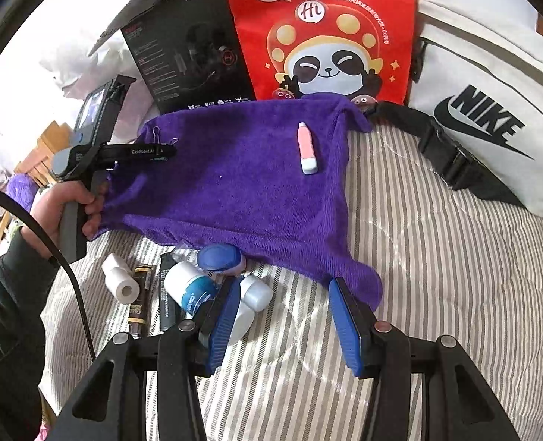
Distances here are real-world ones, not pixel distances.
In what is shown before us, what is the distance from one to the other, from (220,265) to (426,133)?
25.9cm

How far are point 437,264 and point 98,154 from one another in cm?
35.3

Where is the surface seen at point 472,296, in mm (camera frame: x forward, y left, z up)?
(134, -174, -66)

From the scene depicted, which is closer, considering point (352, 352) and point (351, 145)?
point (352, 352)

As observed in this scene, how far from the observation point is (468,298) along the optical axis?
13.5 cm

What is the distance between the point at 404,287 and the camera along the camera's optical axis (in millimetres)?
160

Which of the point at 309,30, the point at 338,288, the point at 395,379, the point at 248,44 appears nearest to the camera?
the point at 395,379

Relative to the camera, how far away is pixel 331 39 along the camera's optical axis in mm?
211

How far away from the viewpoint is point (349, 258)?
15.2 cm

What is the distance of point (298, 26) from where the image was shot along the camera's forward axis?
20.8 cm

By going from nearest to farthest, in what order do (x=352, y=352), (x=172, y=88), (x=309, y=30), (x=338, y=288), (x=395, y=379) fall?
1. (x=395, y=379)
2. (x=352, y=352)
3. (x=338, y=288)
4. (x=309, y=30)
5. (x=172, y=88)

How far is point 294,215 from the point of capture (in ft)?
0.705

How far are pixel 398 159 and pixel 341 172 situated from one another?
0.100 m

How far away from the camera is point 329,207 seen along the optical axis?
17.4cm

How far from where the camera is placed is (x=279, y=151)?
10.58 inches

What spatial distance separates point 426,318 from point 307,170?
0.182 meters

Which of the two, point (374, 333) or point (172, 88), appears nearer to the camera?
point (374, 333)

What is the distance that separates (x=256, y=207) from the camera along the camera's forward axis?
0.755ft

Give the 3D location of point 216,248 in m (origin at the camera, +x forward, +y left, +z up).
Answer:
(0.178, 0.044, -0.022)

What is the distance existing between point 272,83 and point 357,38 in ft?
0.451

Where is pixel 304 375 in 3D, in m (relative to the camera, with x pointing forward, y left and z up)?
(0.142, -0.023, -0.116)

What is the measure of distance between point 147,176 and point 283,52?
0.264 meters

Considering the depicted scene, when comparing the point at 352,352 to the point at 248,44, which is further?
the point at 248,44
